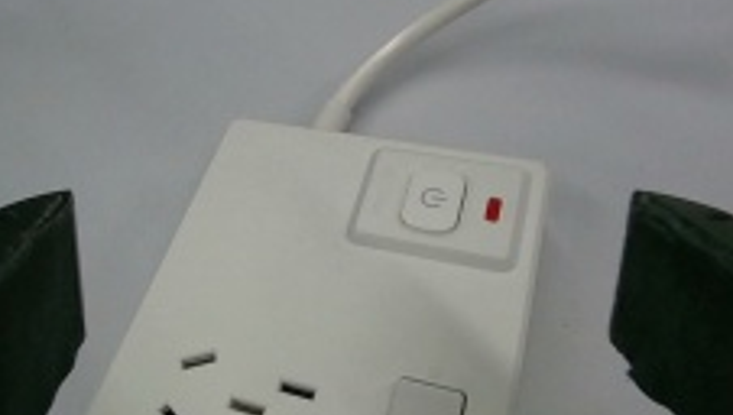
From the spot at x=92, y=212 to the strip near x=312, y=345 it is ten centimetres.
The estimated depth of the spot at x=591, y=393 from the camera is seventeen centimetres.
The strip near x=312, y=345 appears at a camera distance of fifteen centimetres.
A straight line from the spot at x=604, y=312 to the spot at x=591, y=393 would be two centimetres long.
The vector from the spot at x=56, y=63 to the spot at x=452, y=163 has a length of sixteen centimetres.
The distance of the spot at x=121, y=137 from the spot at x=186, y=332 is about nine centimetres.
